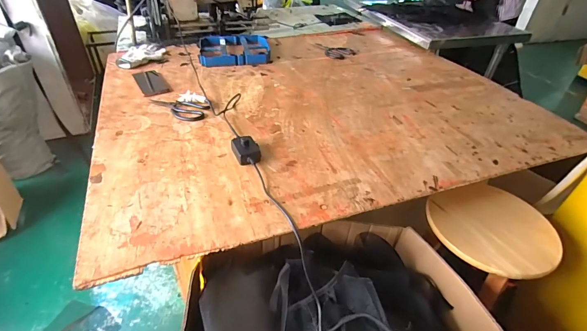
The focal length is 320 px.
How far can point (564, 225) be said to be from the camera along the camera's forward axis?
0.90m

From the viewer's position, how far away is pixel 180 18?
1.40 metres

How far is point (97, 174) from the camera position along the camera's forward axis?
641mm

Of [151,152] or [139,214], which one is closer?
[139,214]

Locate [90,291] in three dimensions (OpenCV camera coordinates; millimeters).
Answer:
(-782, 484, 1193)

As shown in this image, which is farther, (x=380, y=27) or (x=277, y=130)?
(x=380, y=27)

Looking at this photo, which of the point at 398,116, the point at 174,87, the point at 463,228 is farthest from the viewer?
the point at 174,87

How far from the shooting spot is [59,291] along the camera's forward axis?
1.21 metres

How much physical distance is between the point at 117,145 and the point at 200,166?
8.81 inches

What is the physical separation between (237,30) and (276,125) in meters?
0.80

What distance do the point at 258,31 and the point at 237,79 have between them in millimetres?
505

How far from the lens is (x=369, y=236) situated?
805 millimetres

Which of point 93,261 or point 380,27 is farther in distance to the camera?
point 380,27

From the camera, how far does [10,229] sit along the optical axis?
4.519ft

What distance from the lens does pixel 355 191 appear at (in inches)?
25.27

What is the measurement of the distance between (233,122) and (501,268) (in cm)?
68.6

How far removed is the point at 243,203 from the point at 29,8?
5.976 feet

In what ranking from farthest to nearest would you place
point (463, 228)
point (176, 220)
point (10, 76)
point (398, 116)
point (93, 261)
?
point (10, 76) → point (398, 116) → point (463, 228) → point (176, 220) → point (93, 261)

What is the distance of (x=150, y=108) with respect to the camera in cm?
85.9

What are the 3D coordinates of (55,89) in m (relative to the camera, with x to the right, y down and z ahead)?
(-1.398, -0.444, 1.797)

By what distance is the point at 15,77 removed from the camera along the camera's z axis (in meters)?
1.47

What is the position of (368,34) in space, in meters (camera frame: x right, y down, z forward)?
(0.350, -0.619, 1.500)

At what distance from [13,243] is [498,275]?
5.976ft
